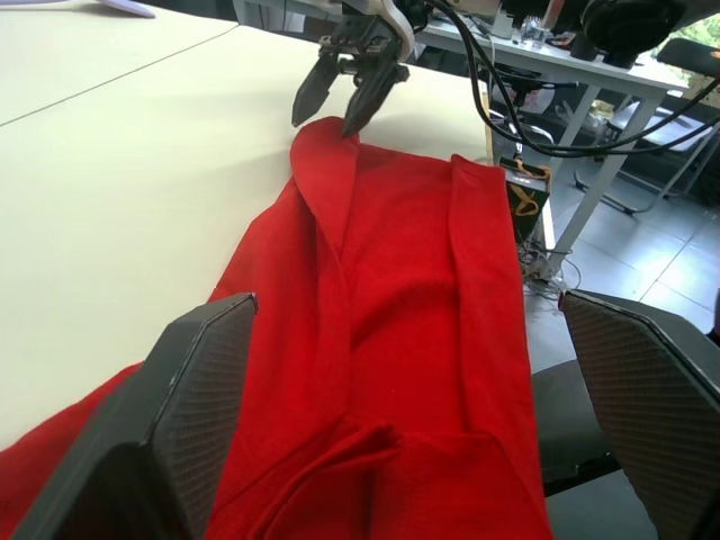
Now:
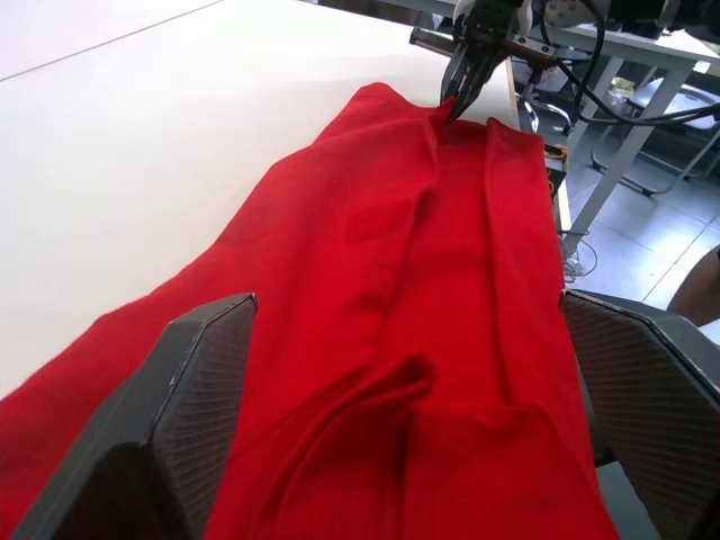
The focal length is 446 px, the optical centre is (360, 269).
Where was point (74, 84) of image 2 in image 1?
[74, 128]
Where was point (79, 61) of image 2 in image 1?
[78, 103]
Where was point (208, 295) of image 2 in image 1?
hidden
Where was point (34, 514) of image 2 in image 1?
on the gripper
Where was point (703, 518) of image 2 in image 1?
on the gripper
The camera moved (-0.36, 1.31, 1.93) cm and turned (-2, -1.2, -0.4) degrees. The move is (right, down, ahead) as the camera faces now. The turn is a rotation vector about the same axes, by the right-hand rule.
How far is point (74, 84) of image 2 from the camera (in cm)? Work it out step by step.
Same point in image 1: (74, 128)
Lens distortion: small
Without the rotation = (74, 128) rotated by (2, 1.2, 0.4) degrees = (85, 111)
Shift in y = 111 - 84 = 27 px
Pixels from centre = 111 - 269 = -158 px
Depth = (focal length × move down - pixels from centre × move ahead) / shift = (446 × 1.31 - (-158) × 1.93) / 27 = (584.26 - (-304.94)) / 27 = 889.2 / 27 = 32.9 cm
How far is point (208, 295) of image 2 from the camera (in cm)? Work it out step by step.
Same point in image 1: hidden, so can't triangulate
Estimated depth ≈ 17.7 cm
